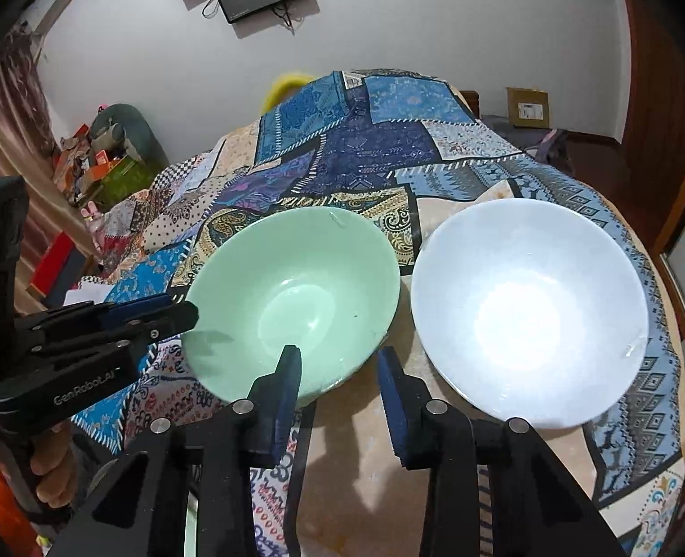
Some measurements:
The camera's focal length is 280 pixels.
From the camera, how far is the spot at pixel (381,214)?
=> approximately 22.0 cm
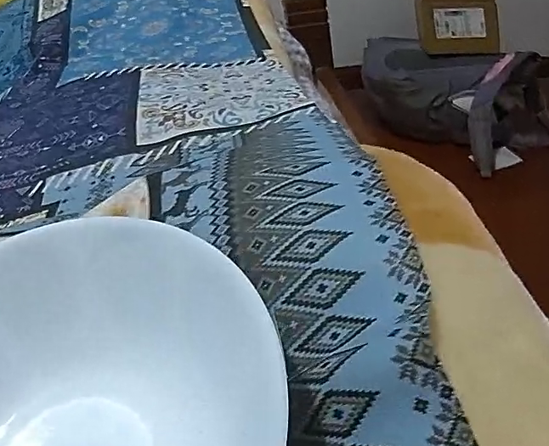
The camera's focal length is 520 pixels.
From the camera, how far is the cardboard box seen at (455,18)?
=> approximately 116.8 cm
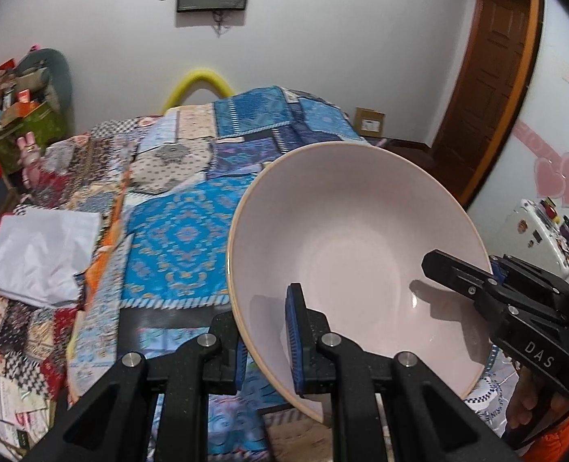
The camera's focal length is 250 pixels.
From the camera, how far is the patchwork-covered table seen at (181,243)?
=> approximately 35.8 cm
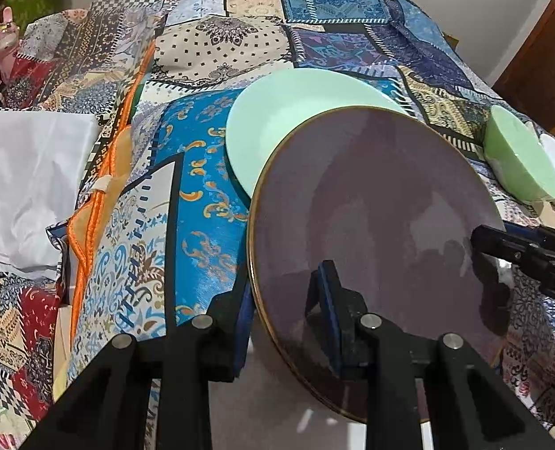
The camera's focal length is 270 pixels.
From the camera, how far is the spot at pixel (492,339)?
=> approximately 12.4 cm
